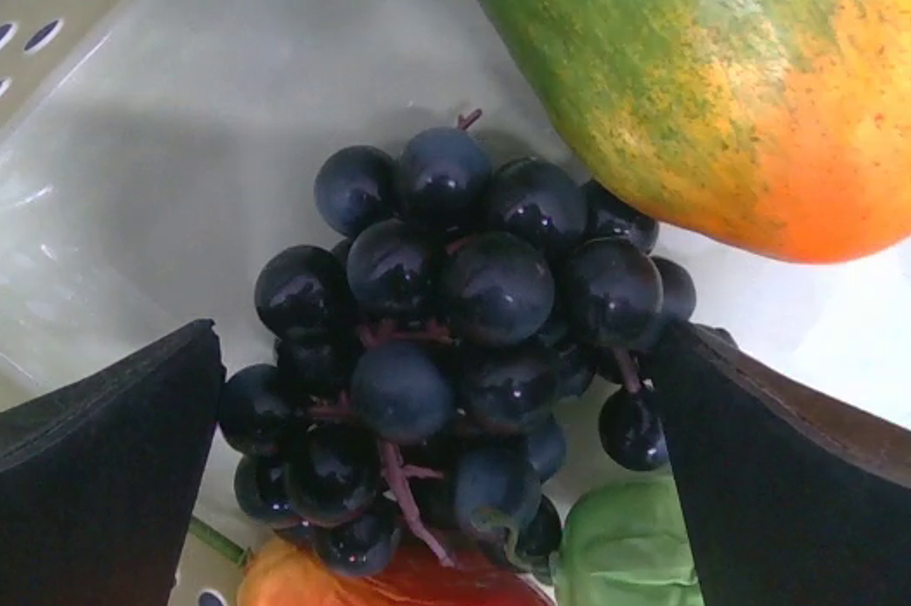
- How far forward is the cream basket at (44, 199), measured from the fingertips along where the gripper points?
(1) 0.013 meters
(2) 0.053 meters
(3) 0.007 meters
(4) 0.027 meters
- (4)
- Is the cream basket left or right of the gripper, and by how much?
(1) left by 0.082 meters
(2) right by 0.082 meters
- (1)
